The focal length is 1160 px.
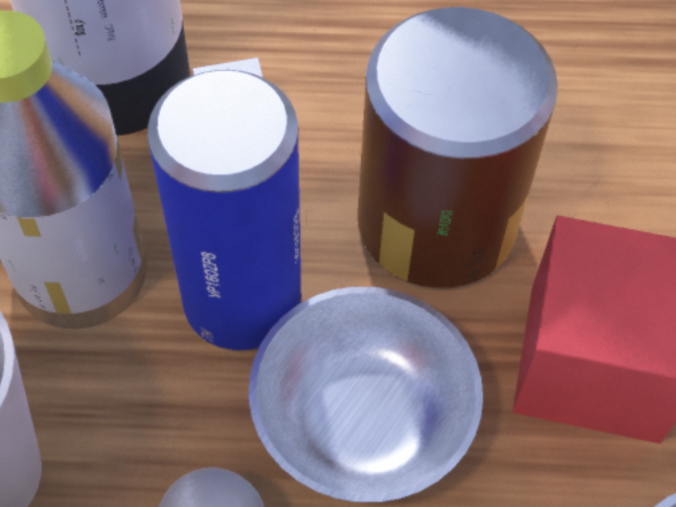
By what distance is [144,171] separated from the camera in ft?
1.821

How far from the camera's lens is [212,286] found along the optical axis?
455 mm

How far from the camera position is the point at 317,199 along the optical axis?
1.799ft

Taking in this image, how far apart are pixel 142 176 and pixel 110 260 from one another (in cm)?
8.4

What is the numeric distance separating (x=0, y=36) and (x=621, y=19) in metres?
0.342

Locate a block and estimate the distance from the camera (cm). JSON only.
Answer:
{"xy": [614, 330], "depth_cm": 44.6}

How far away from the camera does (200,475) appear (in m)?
0.439

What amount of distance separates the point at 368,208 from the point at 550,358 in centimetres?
10.7

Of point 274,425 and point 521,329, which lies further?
point 521,329

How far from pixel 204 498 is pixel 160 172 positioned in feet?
0.403

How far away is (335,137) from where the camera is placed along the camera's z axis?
567mm

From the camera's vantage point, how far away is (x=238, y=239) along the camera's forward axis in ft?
1.386

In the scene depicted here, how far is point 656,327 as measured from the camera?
0.447 meters

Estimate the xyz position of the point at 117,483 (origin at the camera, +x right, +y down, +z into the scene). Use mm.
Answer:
(-91, 95, 476)

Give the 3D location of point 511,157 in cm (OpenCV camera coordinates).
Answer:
(6.6, -3.6, 44.1)

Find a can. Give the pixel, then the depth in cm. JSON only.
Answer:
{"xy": [451, 144], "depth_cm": 43.2}

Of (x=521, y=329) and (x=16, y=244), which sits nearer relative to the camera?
(x=16, y=244)

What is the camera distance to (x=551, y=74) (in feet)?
1.477
